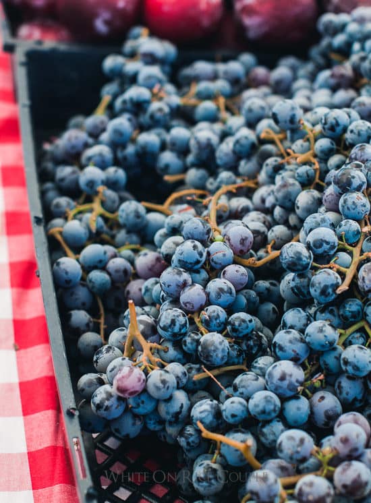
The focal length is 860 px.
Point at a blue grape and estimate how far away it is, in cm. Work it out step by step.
Pixel: (284, 377)
Endpoints: (266, 382), (303, 373)
Span in the image = sqrt((303 - 266)^2 + (382 - 373)^2) = 38 px
Actual span: about 1.6 cm
Depth = focal length * actual span / span in the image = 860 * 1.6 / 38 = 36.2 cm
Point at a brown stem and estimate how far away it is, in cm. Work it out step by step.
Pixel: (172, 199)
Endpoints: (146, 207), (205, 190)
Span in the image = sqrt((205 - 146)^2 + (207 - 190)^2) = 61 px
Actual span: about 3.4 cm
Depth = focal length * actual span / span in the image = 860 * 3.4 / 61 = 47.9 cm
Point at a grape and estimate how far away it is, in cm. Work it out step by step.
Pixel: (235, 452)
Endpoints: (231, 464), (245, 429)
Span in the image = sqrt((245 - 231)^2 + (464 - 429)^2) = 38 px
Actual span: about 1.6 cm
Depth = focal length * actual span / span in the image = 860 * 1.6 / 38 = 36.2 cm
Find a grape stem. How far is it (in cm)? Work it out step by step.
Pixel: (141, 342)
Endpoints: (128, 302), (153, 368)
Span in the image = sqrt((153 - 128)^2 + (368 - 302)^2) = 71 px
Actual span: about 3.2 cm
Depth = focal length * actual span / span in the image = 860 * 3.2 / 71 = 38.8 cm
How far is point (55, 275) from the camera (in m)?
0.444
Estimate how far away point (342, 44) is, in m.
0.547
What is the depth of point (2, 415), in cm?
44.2
